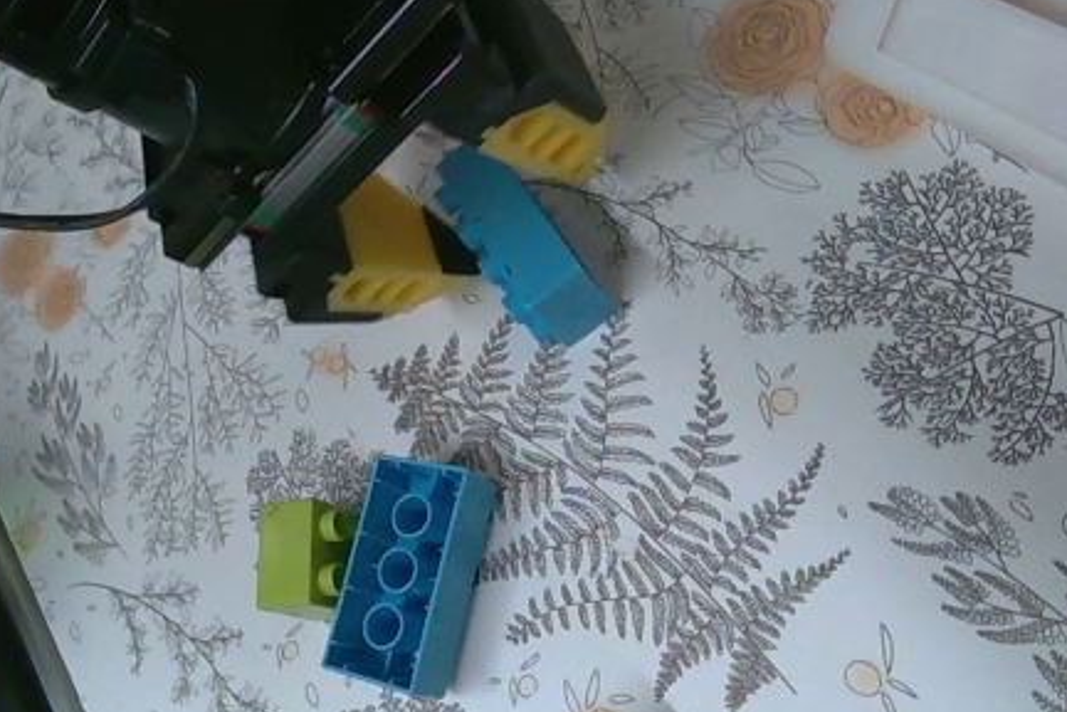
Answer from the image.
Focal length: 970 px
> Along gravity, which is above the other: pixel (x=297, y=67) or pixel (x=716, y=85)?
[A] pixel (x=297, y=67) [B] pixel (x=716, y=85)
A
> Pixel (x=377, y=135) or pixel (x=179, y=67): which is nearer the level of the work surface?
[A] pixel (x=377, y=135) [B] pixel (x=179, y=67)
A
